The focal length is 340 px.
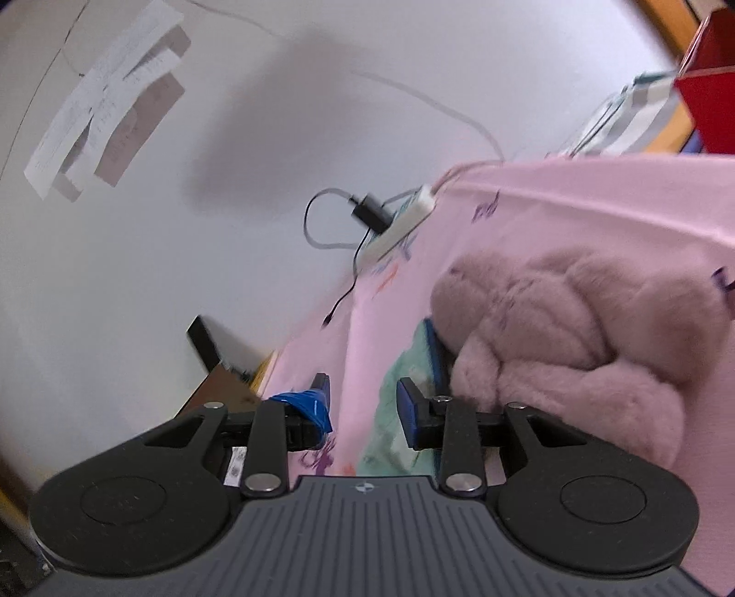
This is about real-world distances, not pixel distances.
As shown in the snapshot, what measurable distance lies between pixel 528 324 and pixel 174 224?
783 mm

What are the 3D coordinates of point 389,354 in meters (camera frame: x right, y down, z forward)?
(0.019, 0.047, 0.299)

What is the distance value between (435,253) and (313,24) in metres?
0.622

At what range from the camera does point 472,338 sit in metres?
0.156

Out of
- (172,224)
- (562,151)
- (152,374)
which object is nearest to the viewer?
(562,151)

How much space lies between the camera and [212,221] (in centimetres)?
69.3

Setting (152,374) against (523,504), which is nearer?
(523,504)

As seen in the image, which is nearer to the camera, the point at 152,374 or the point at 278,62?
the point at 278,62

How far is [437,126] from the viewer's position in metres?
0.661

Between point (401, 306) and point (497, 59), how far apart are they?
2.235 ft

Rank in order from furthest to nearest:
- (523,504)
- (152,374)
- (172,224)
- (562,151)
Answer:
(152,374) → (172,224) → (562,151) → (523,504)

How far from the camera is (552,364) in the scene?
11.7cm

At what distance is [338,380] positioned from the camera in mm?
355

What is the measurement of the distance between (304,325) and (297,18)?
0.718 metres

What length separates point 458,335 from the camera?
17.1 centimetres

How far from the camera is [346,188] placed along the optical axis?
0.692 m

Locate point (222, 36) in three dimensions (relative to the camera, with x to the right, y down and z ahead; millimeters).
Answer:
(-338, -615, 559)

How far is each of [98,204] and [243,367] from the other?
58.6 centimetres

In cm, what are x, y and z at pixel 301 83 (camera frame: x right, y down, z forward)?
(-14.4, -46.8, 61.7)

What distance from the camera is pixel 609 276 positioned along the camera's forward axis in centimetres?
10.6

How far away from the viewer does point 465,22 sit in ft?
1.907

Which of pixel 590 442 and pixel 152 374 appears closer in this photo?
pixel 590 442

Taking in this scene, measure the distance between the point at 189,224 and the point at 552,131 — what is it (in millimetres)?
889
